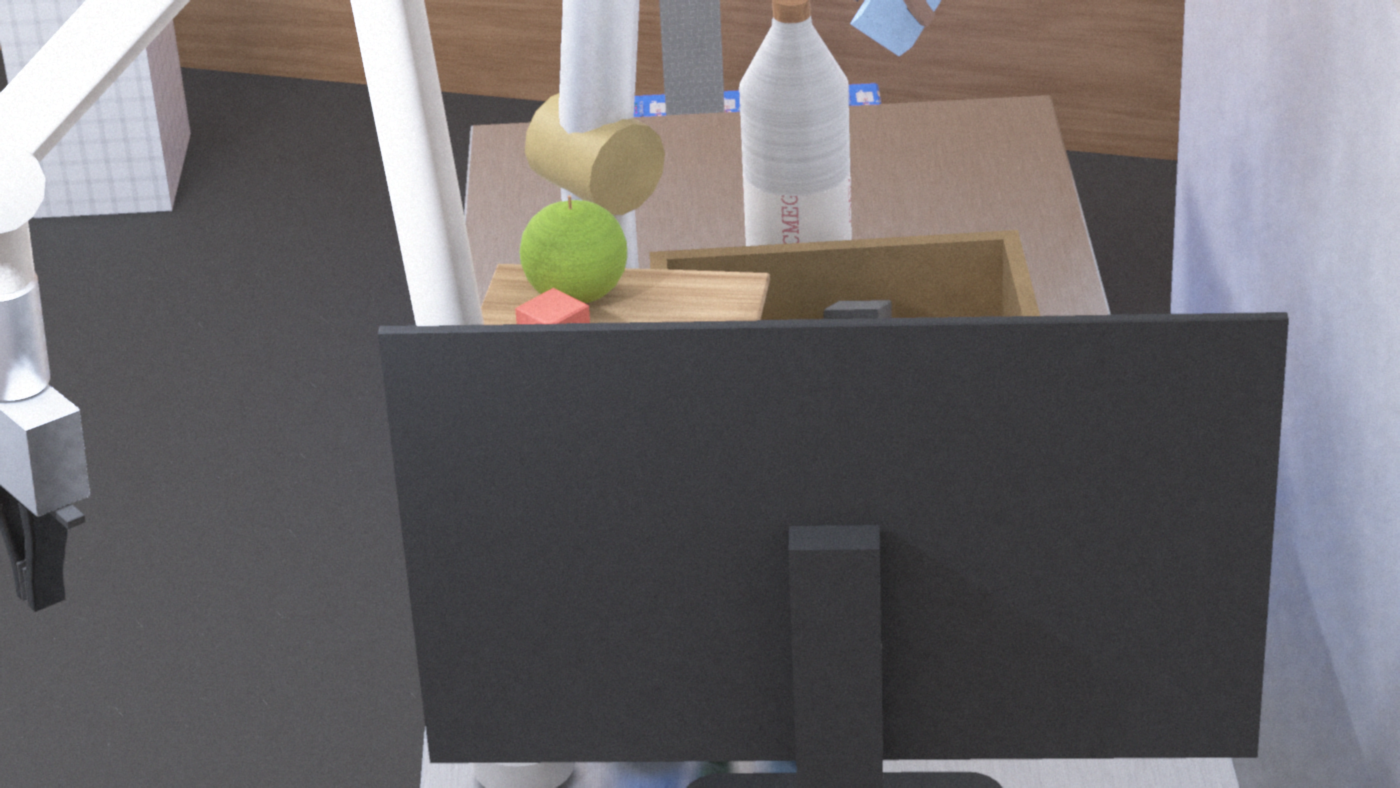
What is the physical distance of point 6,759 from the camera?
11.692ft

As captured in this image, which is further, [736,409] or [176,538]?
[176,538]

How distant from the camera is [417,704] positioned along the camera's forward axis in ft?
11.863

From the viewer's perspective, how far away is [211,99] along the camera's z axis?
4.975m

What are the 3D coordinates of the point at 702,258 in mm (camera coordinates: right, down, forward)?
(2, -110, 2445)

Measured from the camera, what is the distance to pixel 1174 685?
6.254 feet

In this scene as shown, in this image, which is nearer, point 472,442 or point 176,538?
point 472,442

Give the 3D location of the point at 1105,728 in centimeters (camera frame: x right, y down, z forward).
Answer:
(25.8, 21.3, 192.8)

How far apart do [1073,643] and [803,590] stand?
18.0 cm

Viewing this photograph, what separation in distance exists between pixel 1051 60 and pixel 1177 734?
280.2 cm

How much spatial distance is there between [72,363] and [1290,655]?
2271mm

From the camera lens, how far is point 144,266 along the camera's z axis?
4524 millimetres

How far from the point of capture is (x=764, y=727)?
6.361 ft

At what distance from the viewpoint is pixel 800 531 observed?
184.5 centimetres

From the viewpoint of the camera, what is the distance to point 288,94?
4978 millimetres

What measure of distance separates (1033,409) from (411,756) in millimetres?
1864

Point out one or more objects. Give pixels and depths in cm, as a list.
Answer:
- bottle (795,136): 242.1 cm
